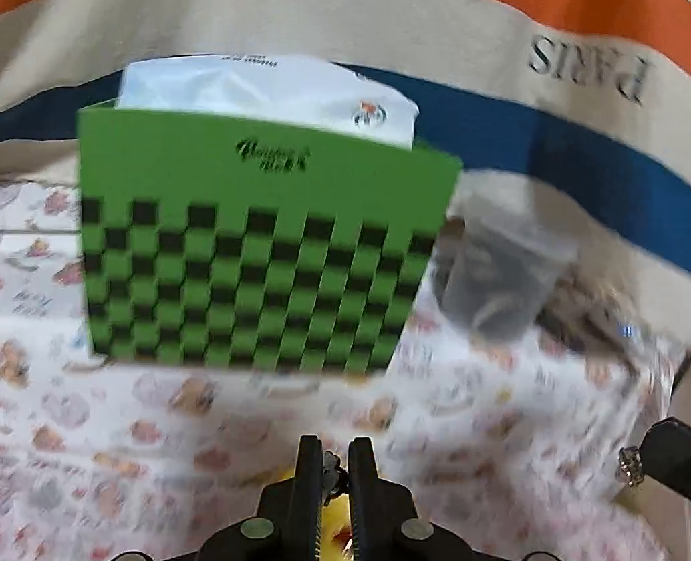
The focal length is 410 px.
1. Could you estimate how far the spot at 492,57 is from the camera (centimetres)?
26.2 cm.
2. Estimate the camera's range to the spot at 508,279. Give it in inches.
11.3 in.
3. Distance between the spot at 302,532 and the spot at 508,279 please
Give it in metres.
0.254 m.
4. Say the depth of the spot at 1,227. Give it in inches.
10.0 in.
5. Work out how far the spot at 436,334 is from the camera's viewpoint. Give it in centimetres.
29.5 cm.
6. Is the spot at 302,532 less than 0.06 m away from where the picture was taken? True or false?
False.
